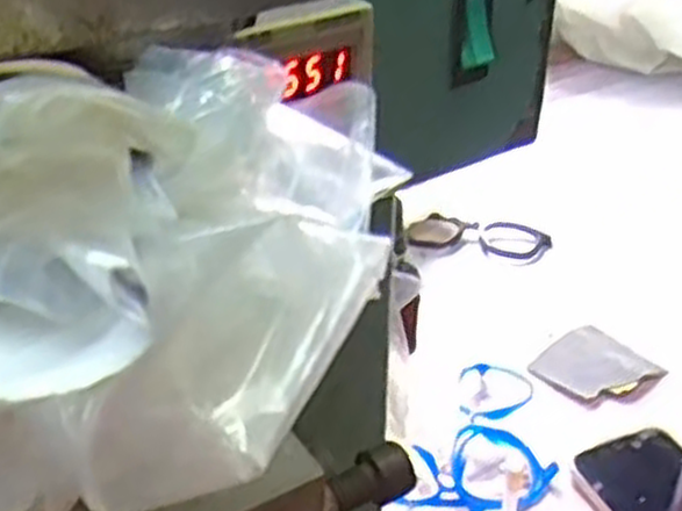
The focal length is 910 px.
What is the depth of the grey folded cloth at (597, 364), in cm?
66.9
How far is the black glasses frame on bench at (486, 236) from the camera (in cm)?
82.8
